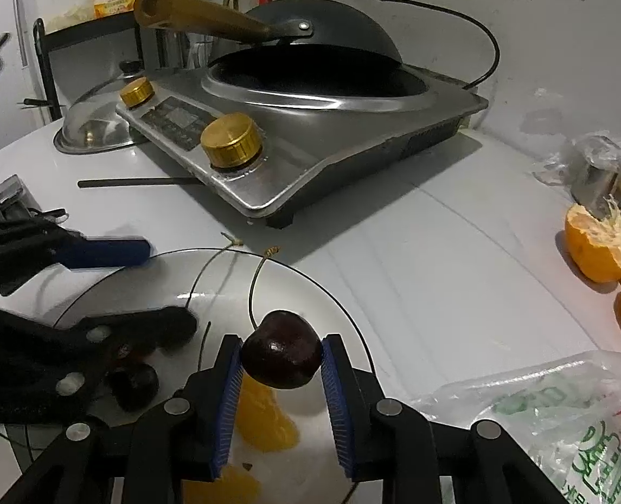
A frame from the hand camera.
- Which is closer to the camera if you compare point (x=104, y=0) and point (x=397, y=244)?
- Point (x=397, y=244)
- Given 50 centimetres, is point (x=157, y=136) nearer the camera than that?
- Yes
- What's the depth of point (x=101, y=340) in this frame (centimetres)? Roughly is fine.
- Roughly 11 centimetres
